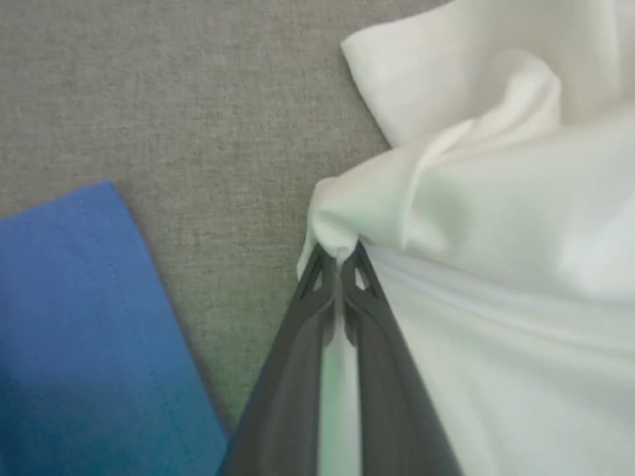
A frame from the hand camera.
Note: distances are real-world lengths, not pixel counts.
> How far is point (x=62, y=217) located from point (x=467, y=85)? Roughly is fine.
Roughly 15 cm.
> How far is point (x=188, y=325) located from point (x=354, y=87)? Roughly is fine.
Roughly 10 cm.
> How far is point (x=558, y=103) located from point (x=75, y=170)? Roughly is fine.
Roughly 17 cm.
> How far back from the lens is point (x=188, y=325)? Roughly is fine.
Depth: 10 cm.
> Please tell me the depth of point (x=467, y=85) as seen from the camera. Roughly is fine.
12 cm or so.
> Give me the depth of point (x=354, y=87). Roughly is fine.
Roughly 11 cm from the viewpoint.
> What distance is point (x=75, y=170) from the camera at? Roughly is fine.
Its depth is about 10 cm.
